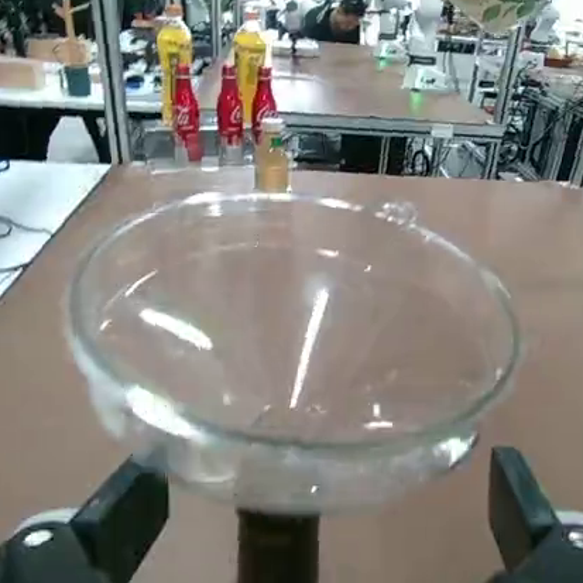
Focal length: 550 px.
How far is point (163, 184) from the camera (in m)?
1.102
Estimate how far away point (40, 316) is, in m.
0.751
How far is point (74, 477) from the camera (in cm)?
52.7
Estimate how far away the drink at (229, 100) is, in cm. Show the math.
Actual span: about 19.2 cm
Endpoints: (229, 65), (229, 164)
Apparent span = 164 - 65 = 99 px
Depth = focal length * actual span / apparent span = 550 * 19.2 / 99 = 106.7 cm
